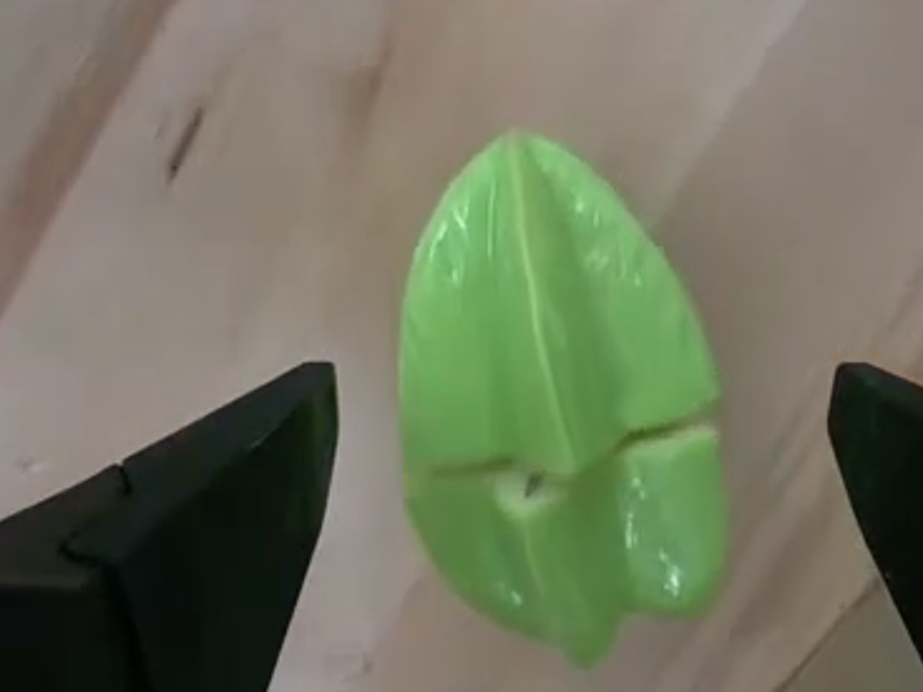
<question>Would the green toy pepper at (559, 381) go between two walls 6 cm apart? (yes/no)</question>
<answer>yes</answer>
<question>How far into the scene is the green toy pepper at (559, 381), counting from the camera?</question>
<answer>Depth: 11.0 cm.</answer>
